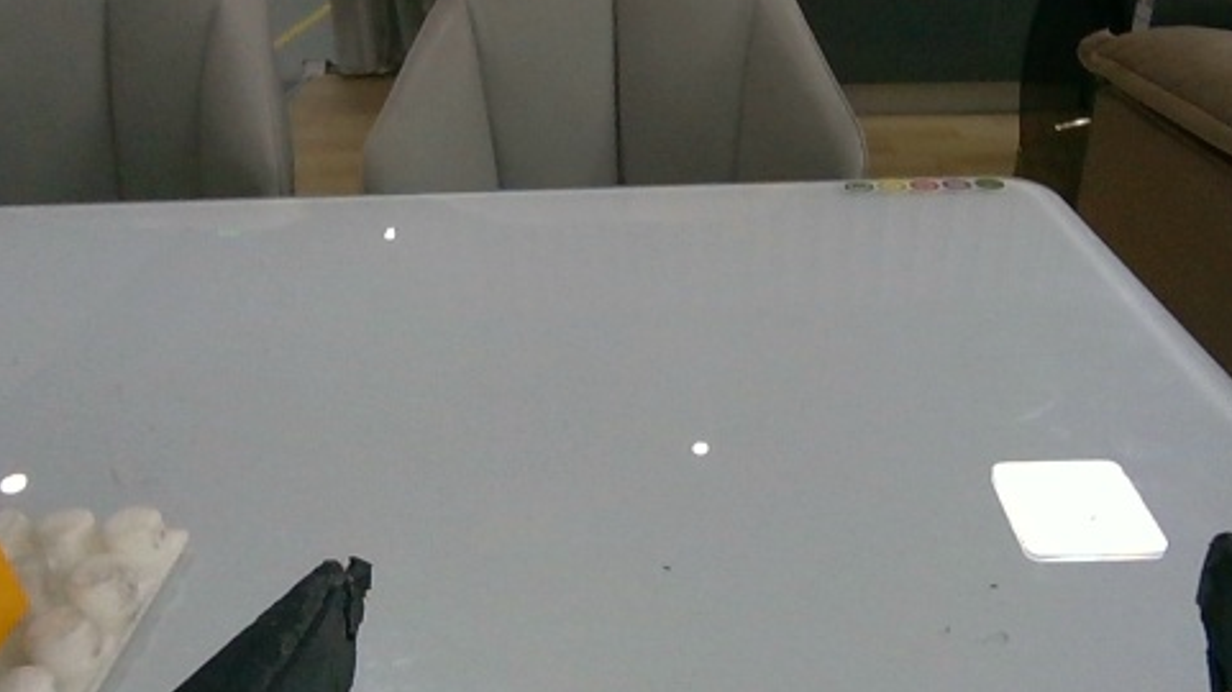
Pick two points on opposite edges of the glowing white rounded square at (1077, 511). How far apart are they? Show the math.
Real size: about 7.2 cm
Opposite edges: (1005, 511), (1148, 511)
Size in pixels = 1148 - 1005 = 143 px
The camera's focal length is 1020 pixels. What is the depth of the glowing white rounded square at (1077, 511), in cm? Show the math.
Depth = focal length * real size / size in pixels = 1020 * 7.2 / 143 = 51.4 cm
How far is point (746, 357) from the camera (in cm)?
66.2
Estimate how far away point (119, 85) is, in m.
0.988
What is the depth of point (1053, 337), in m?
0.678
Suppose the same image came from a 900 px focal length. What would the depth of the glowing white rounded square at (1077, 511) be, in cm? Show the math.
Depth = focal length * real size / size in pixels = 900 * 7.2 / 143 = 45.3 cm
